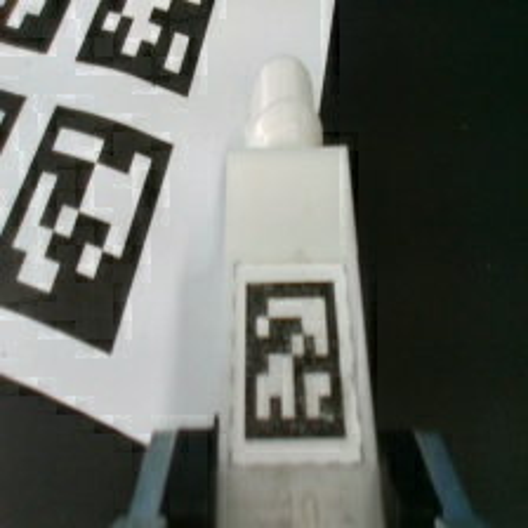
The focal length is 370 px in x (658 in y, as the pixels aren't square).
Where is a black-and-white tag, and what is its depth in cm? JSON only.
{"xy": [71, 241], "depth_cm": 12.4}
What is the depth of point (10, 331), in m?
0.114
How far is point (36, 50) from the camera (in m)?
0.153
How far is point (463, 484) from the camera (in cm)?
9.8
